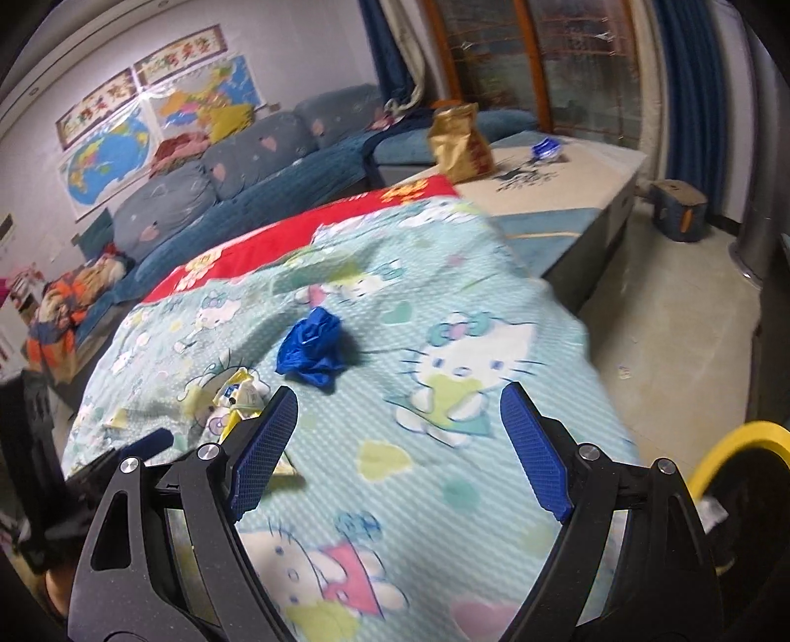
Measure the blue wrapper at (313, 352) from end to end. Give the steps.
Real size ≈ 6.1 cm
Edge pixels: (303, 380), (328, 312)
Apparent size = sqrt((328 - 303)^2 + (380 - 312)^2) = 72 px
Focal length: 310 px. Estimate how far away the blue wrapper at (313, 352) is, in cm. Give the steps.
Distance from the camera = focal length * real size / apparent size = 310 * 6.1 / 72 = 26.3 cm
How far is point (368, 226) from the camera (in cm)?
41.9
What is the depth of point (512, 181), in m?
0.814
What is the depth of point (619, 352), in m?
0.754
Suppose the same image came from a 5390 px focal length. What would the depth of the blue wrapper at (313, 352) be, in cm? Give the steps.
Distance from the camera = focal length * real size / apparent size = 5390 * 6.1 / 72 = 456.7 cm
